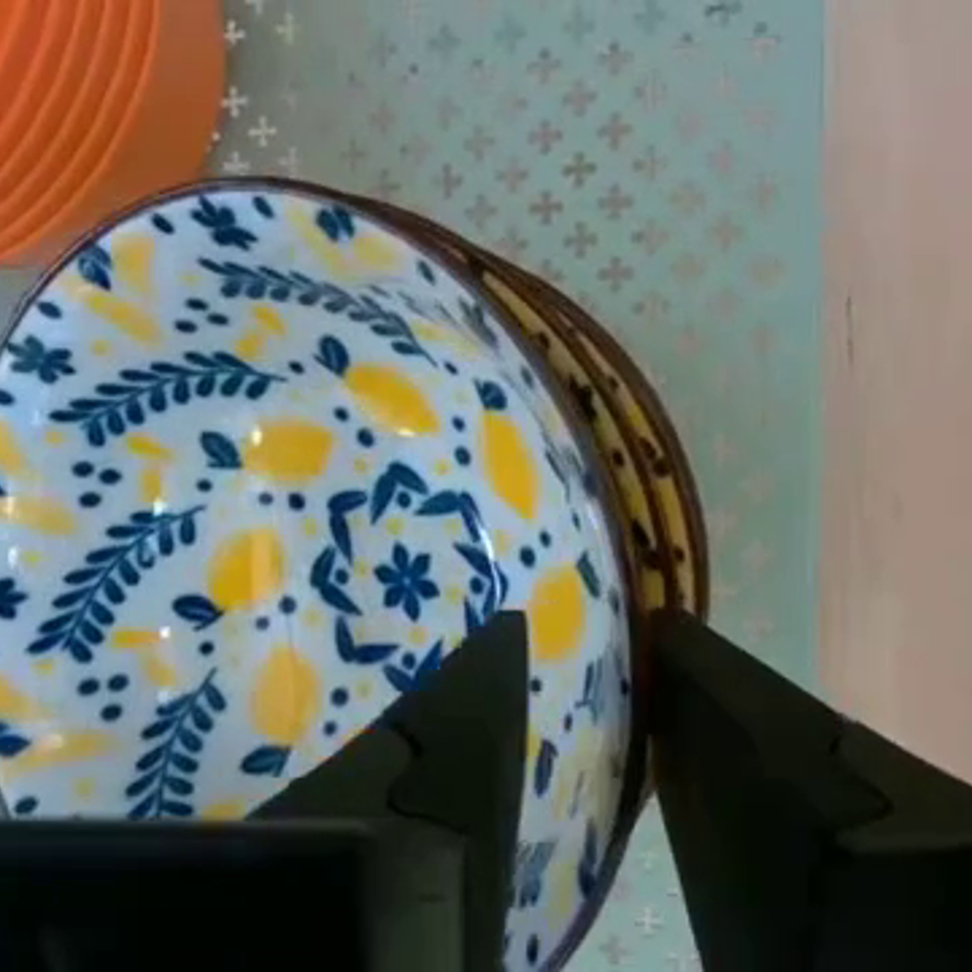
**Question:** To reach the patterned bowl @ (x=279, y=481) from the image centre, should the gripper move away from or towards the image's right edge?
**Answer:** away from

**Question:** In a selfie-style mirrored version of this photo, is the orange mini bowl @ (x=155, y=157) on the right side?
**Answer:** yes

